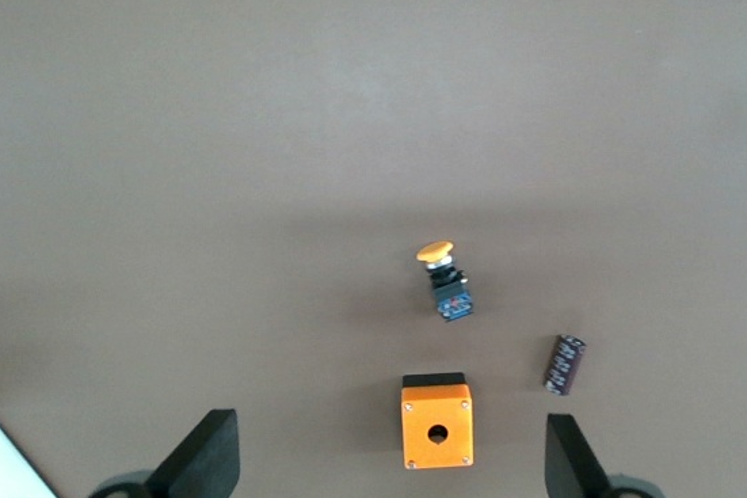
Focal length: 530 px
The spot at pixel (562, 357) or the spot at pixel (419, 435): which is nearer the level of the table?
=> The spot at pixel (562, 357).
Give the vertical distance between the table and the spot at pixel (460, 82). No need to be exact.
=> 0 centimeters.
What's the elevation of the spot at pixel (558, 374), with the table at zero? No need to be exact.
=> 2 centimeters.
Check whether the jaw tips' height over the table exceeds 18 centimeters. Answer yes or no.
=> Yes.
